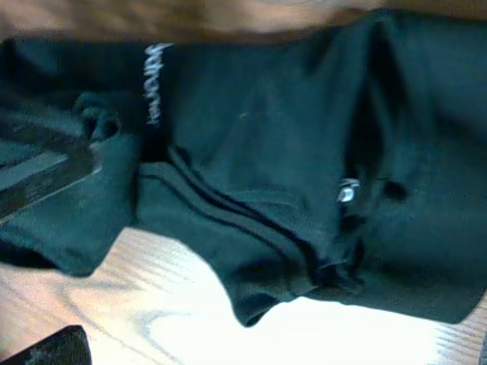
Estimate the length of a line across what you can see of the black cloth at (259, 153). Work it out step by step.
Real size ≈ 15.8 cm
Edge pixels: (257, 44), (262, 314)
Size in the image = √((262 − 257)² + (314 − 44)²) = 270 px
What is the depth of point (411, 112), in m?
0.21
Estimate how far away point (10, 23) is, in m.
0.30
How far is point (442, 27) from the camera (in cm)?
19.2
